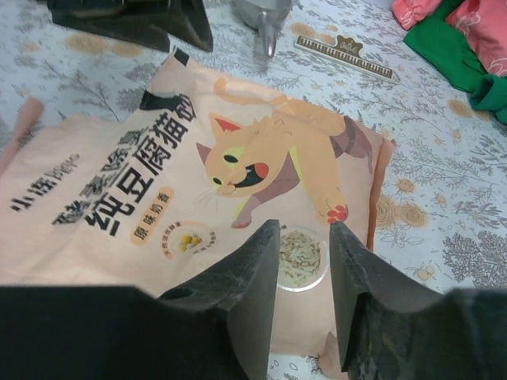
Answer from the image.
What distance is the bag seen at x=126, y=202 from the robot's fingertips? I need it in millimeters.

My estimate: 162 millimeters.

